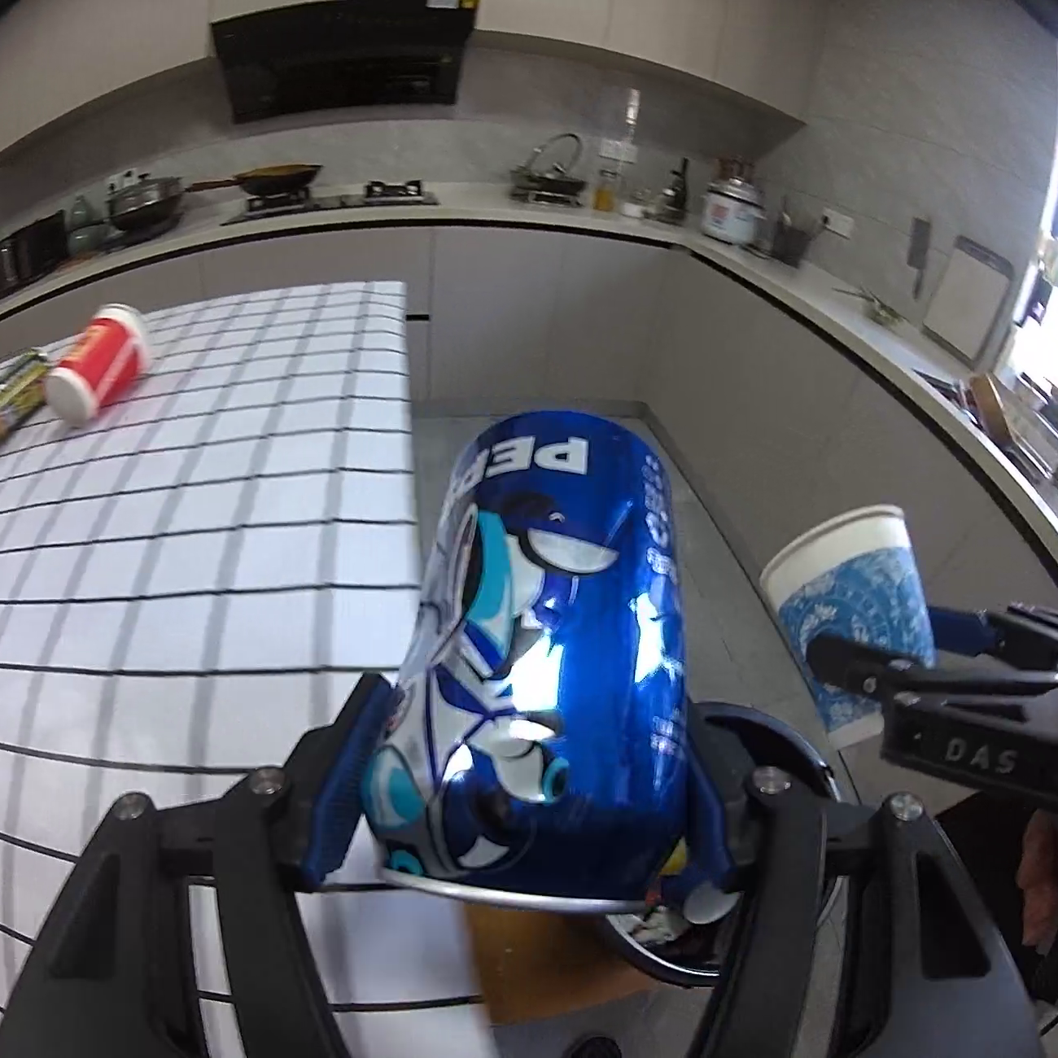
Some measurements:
**A card covers exactly one half of the image, left or right. Which half must it be if the cup is hidden?**
right

**Does moving the cup to the image centre require decreasing its x-coordinate?**
yes

